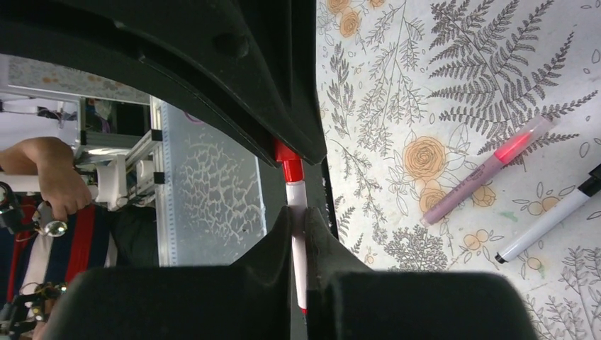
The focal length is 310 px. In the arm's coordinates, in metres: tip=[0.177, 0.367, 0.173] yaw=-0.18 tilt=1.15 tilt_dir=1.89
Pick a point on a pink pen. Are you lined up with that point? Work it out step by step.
Pink pen: at (539, 125)
Where the gripper would land if it went straight down: (439, 201)
Offset right in the image ~ 0.071 m
Offset up in the image ~ 0.053 m
Image right, in the arm's axes = (cos(yaw), sin(yaw)) = (cos(-0.18), sin(-0.18)) = (0.984, -0.179)
Image up, in the arm's axes = (-sin(yaw), cos(yaw)) = (0.179, 0.984)
Move = offset right * image right + offset up * image up = 0.071 * (0.984, -0.179) + 0.053 * (0.179, 0.984) = (0.079, 0.039) m
Goal = tip + move = (0.177, 0.367) + (0.079, 0.039) = (0.256, 0.406) m
Length of the move = sqrt(0.079**2 + 0.039**2) = 0.088 m
Lined up (within 0.02 m)? 0.088 >= 0.02, so no
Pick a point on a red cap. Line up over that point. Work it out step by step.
Red cap: at (286, 156)
Where the gripper would land if it went straight down: (439, 201)
Offset right in the image ~ 0.009 m, after correcting for the viewing angle (in raw pixels, the point is left of the landing spot)
Offset up in the image ~ 0.025 m
Image right, in the arm's axes = (cos(yaw), sin(yaw)) = (cos(-0.18), sin(-0.18)) = (0.984, -0.179)
Image up, in the arm's axes = (-sin(yaw), cos(yaw)) = (0.179, 0.984)
Move = offset right * image right + offset up * image up = 0.009 * (0.984, -0.179) + 0.025 * (0.179, 0.984) = (0.013, 0.023) m
Goal = tip + move = (0.177, 0.367) + (0.013, 0.023) = (0.190, 0.390) m
Length of the move = sqrt(0.013**2 + 0.023**2) = 0.026 m
Lined up before moving (within 0.02 m)? 0.026 >= 0.02, so no
